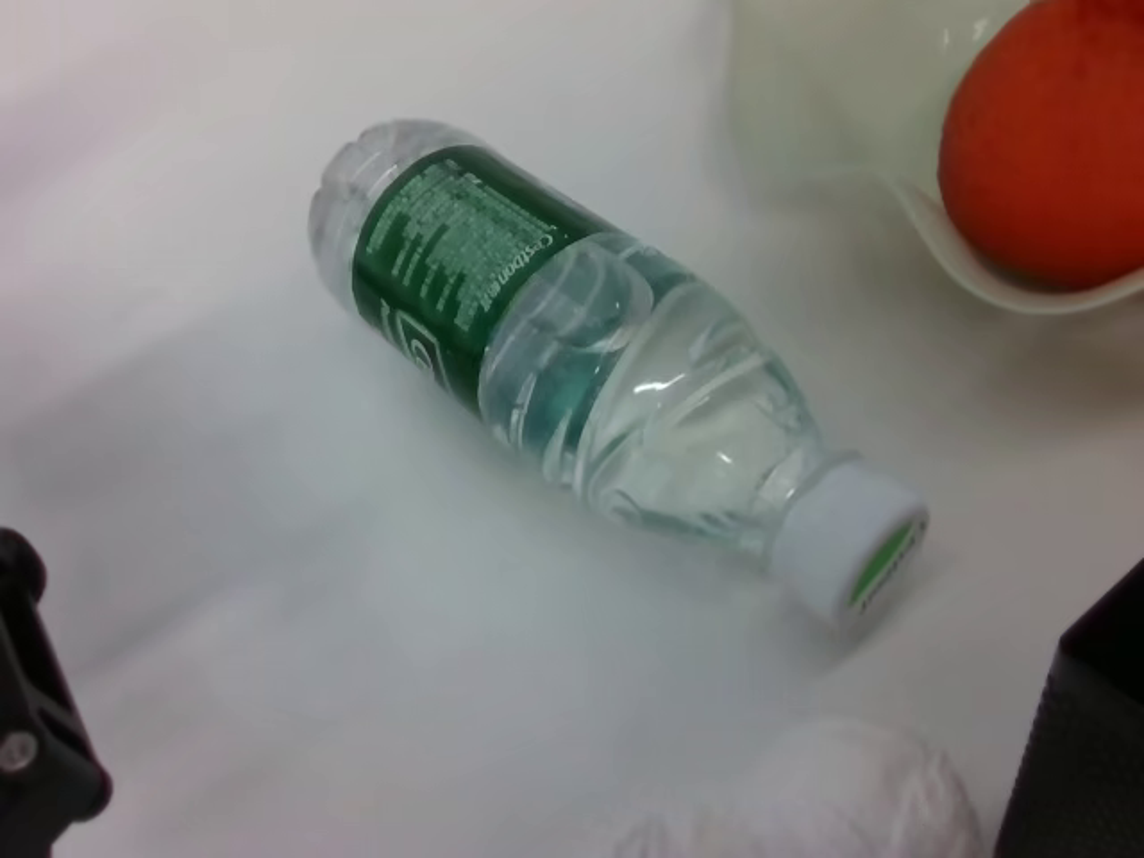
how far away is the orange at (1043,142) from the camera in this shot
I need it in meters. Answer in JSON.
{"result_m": 0.24}

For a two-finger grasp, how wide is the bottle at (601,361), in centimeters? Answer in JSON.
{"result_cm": 6}

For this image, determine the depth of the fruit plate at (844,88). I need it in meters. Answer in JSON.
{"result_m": 0.32}

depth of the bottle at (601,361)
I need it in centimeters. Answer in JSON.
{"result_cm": 23}

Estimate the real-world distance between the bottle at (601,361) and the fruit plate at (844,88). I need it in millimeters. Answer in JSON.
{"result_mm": 139}

